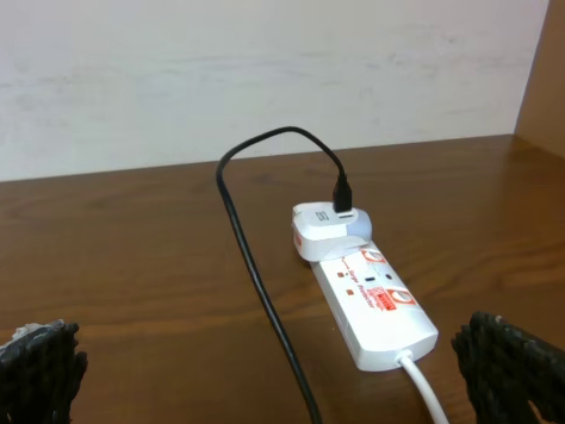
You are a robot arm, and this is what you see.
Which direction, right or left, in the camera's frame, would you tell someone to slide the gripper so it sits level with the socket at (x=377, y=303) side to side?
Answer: right
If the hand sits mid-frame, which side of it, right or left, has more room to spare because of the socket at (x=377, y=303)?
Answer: left
